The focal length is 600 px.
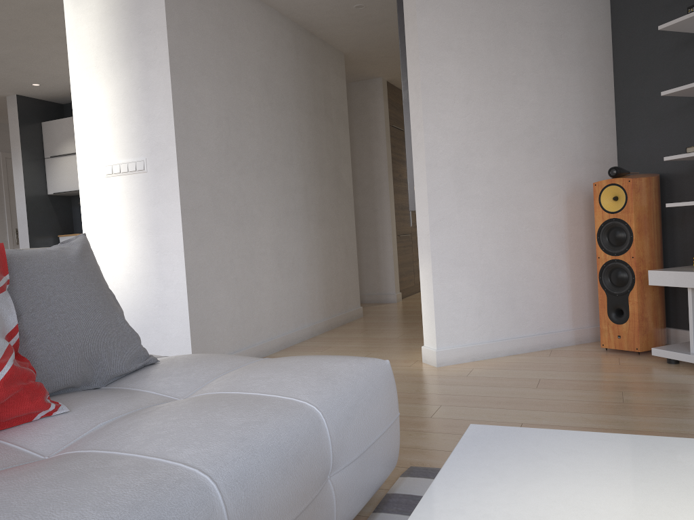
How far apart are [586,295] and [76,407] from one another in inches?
130

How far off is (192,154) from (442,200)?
4.83 feet

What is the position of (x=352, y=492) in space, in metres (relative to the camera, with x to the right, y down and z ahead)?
(0.01, 0.58, 1.49)

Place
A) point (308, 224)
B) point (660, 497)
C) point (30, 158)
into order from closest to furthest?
point (660, 497) < point (308, 224) < point (30, 158)

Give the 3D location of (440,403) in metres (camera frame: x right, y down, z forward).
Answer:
(0.43, 0.65, 2.73)

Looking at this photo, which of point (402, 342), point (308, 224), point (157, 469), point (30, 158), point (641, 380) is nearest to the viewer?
point (157, 469)

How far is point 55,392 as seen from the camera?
154 centimetres

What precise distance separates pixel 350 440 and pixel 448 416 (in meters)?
1.15

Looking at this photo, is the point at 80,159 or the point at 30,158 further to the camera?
the point at 30,158

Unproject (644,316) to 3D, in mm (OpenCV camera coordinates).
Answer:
(1685, 320, 3401)

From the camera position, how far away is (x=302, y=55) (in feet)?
15.9

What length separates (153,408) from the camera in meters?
1.36

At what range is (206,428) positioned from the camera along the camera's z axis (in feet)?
3.91

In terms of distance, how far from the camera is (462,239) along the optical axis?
3521mm

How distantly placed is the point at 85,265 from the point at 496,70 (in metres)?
2.73

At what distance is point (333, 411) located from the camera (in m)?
1.44

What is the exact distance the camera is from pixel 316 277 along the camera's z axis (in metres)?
4.92

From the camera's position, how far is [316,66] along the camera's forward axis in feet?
16.7

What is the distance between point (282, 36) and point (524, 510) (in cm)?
437

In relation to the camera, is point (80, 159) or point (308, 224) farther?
point (308, 224)

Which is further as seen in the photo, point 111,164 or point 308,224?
point 308,224

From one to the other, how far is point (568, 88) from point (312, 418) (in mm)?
3190

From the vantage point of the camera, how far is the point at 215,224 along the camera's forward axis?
367cm
